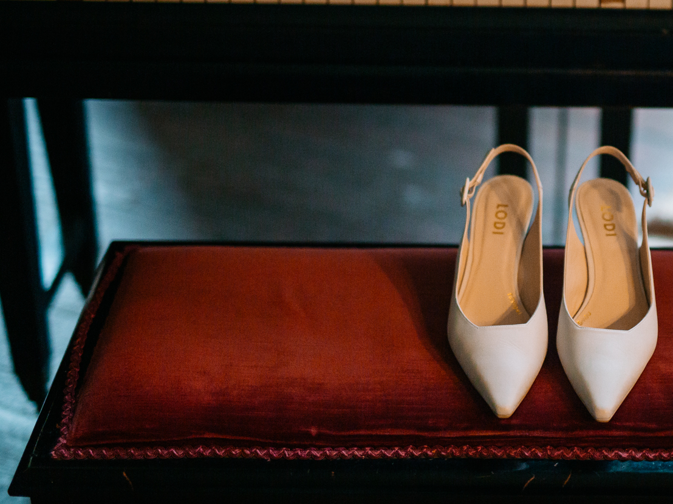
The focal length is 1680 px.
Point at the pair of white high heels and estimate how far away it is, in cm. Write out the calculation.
Pixel: (585, 301)
Edges: (526, 151), (596, 419)
Apparent size = √((596 − 526)² + (419 − 151)²) = 277 px
Physical size ≈ 23.5 cm
Depth = focal length × physical size ÷ apparent size = 1680 × 23.5 ÷ 277 = 142.5 cm
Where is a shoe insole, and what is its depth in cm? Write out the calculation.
Pixel: (610, 258)
Edges: (604, 178), (616, 329)
Apparent size = √((616 − 604)² + (329 − 178)²) = 151 px
Physical size ≈ 13.2 cm
Depth = focal length × physical size ÷ apparent size = 1680 × 13.2 ÷ 151 = 146.9 cm
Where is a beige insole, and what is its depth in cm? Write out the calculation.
Pixel: (496, 253)
Edges: (487, 325), (506, 174)
Apparent size = √((506 − 487)² + (325 − 174)²) = 152 px
Physical size ≈ 13.3 cm
Depth = focal length × physical size ÷ apparent size = 1680 × 13.3 ÷ 152 = 147.0 cm
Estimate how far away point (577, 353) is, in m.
1.306
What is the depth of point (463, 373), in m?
1.343
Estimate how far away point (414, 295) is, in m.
1.411
